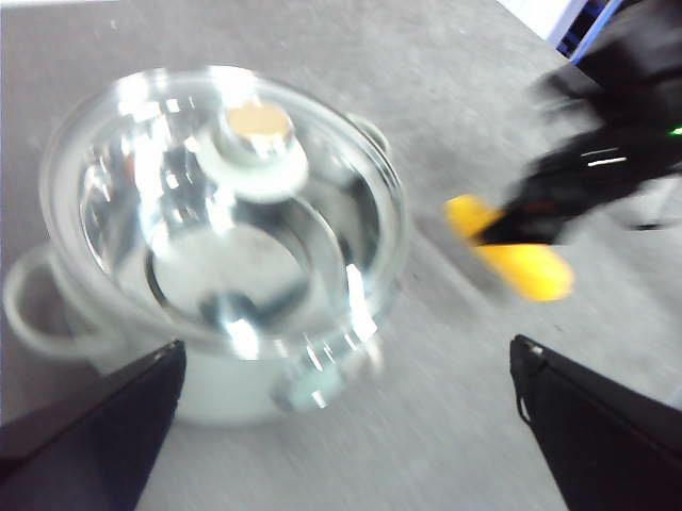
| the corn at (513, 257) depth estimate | 43.9 centimeters |
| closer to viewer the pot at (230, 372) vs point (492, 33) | the pot at (230, 372) |
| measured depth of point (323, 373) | 31.7 centimeters |
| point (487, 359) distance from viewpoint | 47.5 centimeters |
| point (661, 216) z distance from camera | 69.6 centimeters |
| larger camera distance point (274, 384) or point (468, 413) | point (468, 413) |
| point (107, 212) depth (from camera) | 32.8 centimeters |
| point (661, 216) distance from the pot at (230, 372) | 67.2 centimeters |
